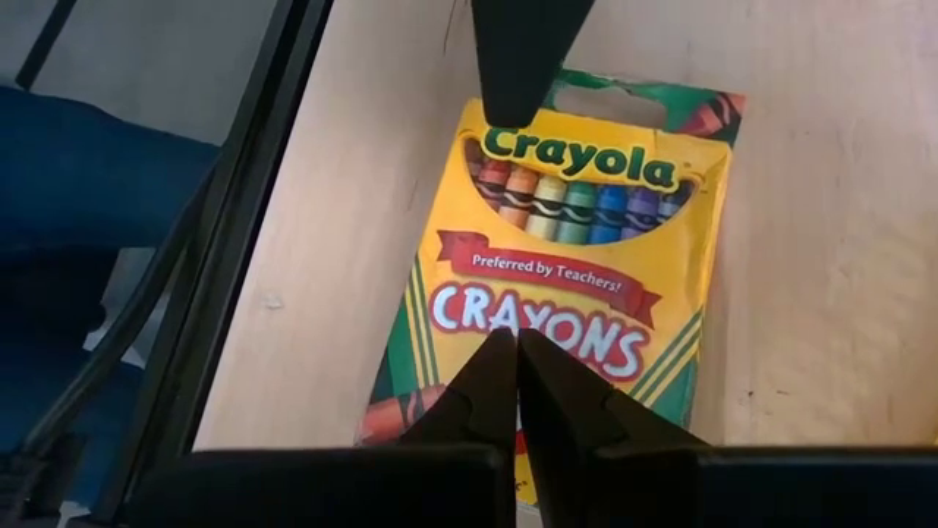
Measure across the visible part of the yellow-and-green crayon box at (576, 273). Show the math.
True span: about 7.1 cm
Endpoints: (419, 246), (705, 296)
Span in pixels = sqrt((705 - 419)^2 + (296 - 246)^2) = 290 px
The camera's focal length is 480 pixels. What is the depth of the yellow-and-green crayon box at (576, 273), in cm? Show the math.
Distance = focal length * true span / span in pixels = 480 * 7.1 / 290 = 11.8 cm
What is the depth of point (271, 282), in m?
0.13
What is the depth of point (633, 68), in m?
0.14
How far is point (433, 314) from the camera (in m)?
0.12
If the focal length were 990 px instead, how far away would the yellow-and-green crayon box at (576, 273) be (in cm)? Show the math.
Distance = focal length * true span / span in pixels = 990 * 7.1 / 290 = 24.2 cm
